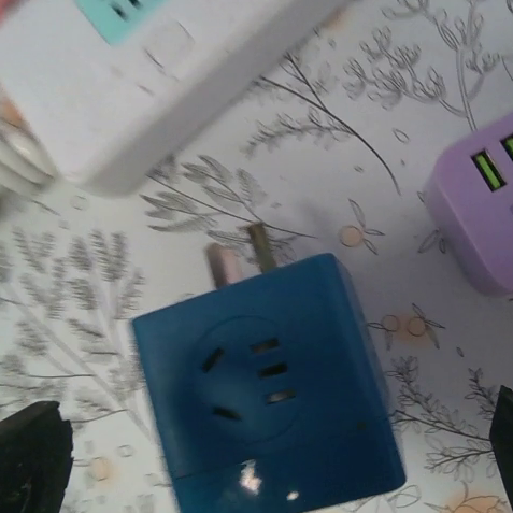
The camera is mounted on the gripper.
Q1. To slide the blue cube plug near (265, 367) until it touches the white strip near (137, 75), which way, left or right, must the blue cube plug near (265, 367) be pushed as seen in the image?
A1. Left.

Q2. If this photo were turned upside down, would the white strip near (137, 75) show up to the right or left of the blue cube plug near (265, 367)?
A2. Right.

